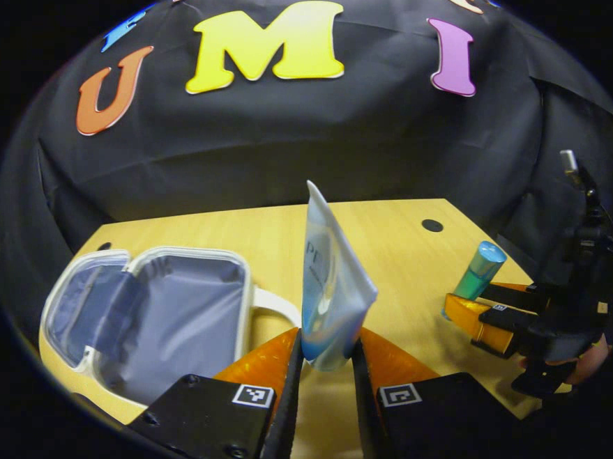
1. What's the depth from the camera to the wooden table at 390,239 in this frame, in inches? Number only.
16.5
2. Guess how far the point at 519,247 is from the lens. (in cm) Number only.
46.7
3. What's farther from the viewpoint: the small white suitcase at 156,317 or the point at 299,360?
small white suitcase at 156,317
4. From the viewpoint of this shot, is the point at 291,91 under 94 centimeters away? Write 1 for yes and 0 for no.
1
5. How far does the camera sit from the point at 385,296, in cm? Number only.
30.3
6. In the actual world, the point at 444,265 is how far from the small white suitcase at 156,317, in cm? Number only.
49.9
